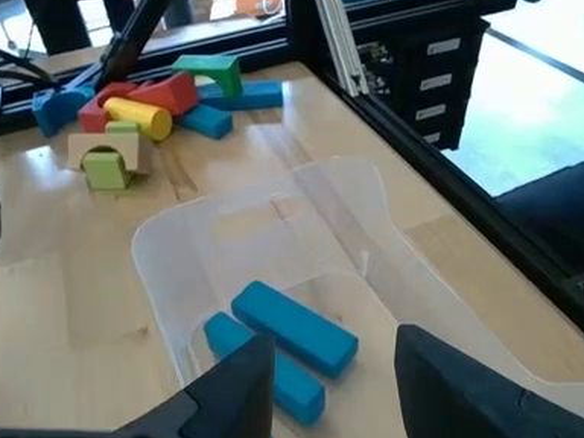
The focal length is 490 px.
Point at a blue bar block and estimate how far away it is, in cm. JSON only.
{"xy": [260, 96], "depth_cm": 47.7}
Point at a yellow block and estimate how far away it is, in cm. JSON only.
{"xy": [152, 117], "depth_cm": 43.7}
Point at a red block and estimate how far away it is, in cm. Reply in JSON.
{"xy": [172, 95], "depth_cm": 44.5}
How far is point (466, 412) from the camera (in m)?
0.07
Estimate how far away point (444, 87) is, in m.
0.64
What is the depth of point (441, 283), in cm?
30.8
